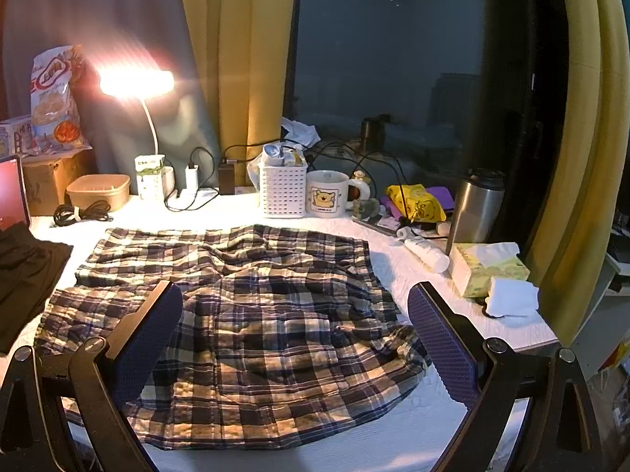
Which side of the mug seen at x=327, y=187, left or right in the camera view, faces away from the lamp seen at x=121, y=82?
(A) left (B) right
B
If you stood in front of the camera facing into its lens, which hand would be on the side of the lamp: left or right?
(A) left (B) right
B
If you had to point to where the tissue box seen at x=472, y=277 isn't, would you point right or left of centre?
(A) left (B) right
A
